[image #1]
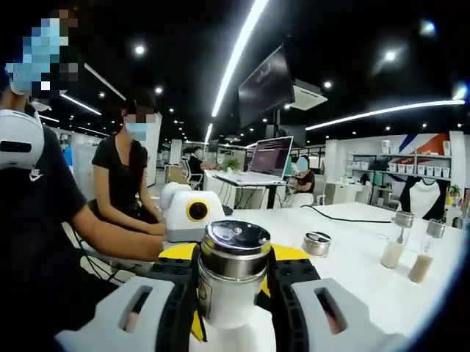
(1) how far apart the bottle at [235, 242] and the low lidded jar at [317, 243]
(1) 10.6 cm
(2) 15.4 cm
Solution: 2
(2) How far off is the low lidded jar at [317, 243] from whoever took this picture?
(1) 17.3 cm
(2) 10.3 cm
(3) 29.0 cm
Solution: 1
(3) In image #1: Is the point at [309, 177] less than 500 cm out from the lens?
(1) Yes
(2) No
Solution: 1
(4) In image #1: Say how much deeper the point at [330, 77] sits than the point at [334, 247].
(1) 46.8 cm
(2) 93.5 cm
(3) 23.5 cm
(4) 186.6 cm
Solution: 4
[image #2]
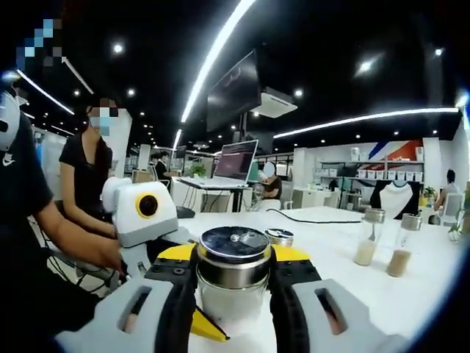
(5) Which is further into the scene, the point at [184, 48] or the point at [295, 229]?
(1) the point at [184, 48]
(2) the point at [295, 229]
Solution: 1
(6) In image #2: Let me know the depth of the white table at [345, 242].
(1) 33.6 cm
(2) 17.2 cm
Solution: 1
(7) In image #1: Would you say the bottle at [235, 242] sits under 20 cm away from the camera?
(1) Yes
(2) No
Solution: 1
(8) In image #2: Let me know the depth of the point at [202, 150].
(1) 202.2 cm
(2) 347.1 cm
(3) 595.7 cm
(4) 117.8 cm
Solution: 3
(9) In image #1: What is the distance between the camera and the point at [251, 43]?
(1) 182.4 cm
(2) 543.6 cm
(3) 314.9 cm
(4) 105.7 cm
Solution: 1
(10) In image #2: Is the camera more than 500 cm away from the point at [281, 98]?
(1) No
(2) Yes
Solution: 1
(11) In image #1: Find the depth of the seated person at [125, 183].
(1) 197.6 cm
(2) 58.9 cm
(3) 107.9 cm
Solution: 2
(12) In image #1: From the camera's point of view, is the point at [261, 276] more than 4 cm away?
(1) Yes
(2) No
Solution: 1
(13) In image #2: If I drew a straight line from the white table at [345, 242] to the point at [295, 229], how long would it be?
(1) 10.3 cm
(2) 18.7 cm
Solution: 2
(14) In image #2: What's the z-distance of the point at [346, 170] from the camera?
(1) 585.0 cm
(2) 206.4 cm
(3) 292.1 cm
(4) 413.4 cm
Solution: 3
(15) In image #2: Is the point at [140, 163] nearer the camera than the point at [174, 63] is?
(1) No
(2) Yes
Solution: 1
